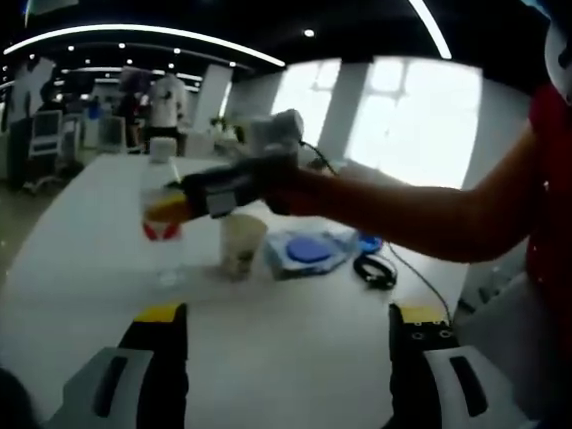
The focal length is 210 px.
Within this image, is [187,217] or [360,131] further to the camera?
[360,131]

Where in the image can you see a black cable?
[372, 271]

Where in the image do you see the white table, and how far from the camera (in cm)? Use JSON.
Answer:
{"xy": [278, 372], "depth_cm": 17.6}

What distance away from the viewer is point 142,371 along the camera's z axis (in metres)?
0.12

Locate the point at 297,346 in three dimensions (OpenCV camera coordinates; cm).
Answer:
(1.4, 15.5, 21.5)

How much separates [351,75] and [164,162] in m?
3.60

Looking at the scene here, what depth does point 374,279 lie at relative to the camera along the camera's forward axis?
37.0cm

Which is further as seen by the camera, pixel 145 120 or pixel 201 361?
pixel 145 120

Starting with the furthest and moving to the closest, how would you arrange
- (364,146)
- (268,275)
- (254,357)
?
(364,146), (268,275), (254,357)

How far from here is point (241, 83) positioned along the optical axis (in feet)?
17.39

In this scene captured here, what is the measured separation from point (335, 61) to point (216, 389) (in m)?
4.18

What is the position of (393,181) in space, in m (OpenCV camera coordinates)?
(1.371, -0.424, 2.443)

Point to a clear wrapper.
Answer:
(307, 252)

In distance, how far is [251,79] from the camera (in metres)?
4.99

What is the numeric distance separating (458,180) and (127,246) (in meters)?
2.67

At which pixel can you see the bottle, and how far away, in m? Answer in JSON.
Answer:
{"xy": [166, 231], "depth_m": 0.210}

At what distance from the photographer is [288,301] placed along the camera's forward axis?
0.940ft

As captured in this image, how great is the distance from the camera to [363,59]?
2.56 metres

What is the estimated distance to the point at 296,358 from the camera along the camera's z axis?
198mm

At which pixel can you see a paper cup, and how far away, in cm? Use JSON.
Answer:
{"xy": [240, 244], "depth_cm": 28.2}

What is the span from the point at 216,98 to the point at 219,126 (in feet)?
8.33

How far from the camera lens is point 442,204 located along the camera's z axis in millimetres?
197
